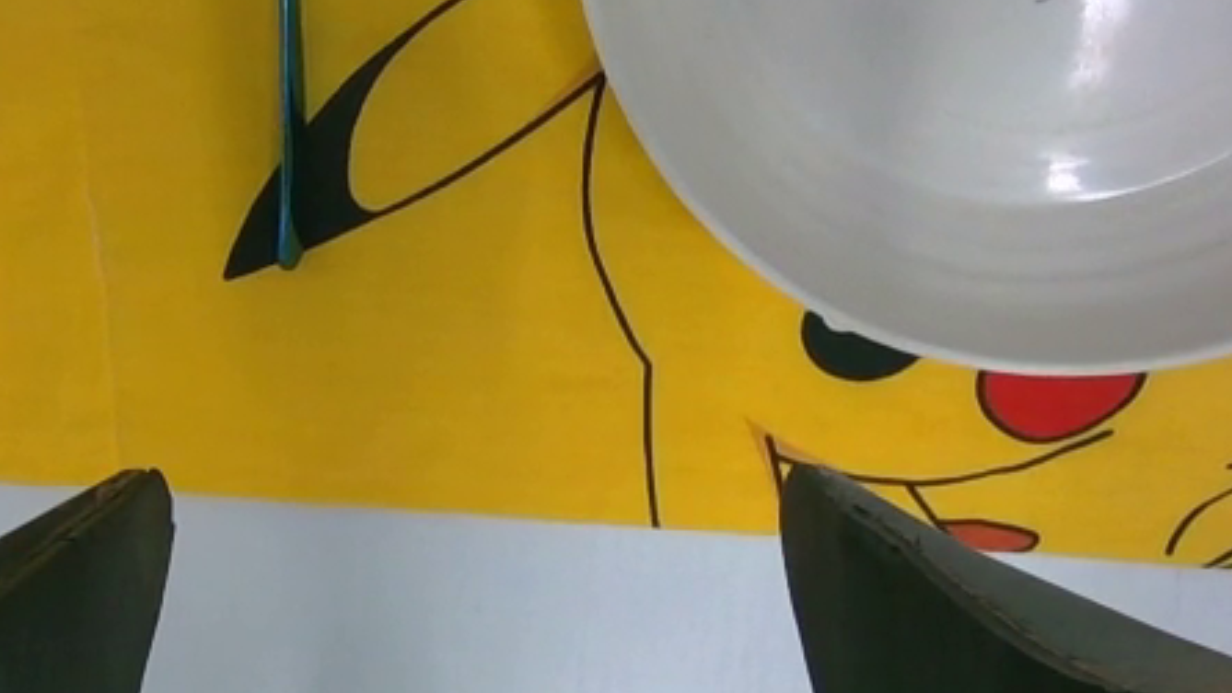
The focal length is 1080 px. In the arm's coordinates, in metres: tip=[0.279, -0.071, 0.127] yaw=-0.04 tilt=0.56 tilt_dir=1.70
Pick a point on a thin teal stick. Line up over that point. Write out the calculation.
Thin teal stick: pixel (294, 56)
Spot straight below the gripper: (527, 291)
Gap right in the picture ≈ -0.052 m
Gap up in the picture ≈ 0.054 m
Picture right, in the arm's axes = (cos(yaw), sin(yaw)) = (cos(-0.04), sin(-0.04)) = (0.999, -0.040)
Picture up, in the arm's axes = (-sin(yaw), cos(yaw)) = (0.040, 0.999)
Move = gap right × picture right + gap up × picture up = -0.052 × (0.999, -0.040) + 0.054 × (0.040, 0.999) = (-0.050, 0.056) m
Goal = tip + move = (0.279, -0.071) + (-0.050, 0.056) = (0.229, -0.015) m
Length of the move = √((-0.050)² + 0.056²) = 0.075 m
Lined up before moving (within 0.02 m)? 0.075 ≥ 0.02, so no
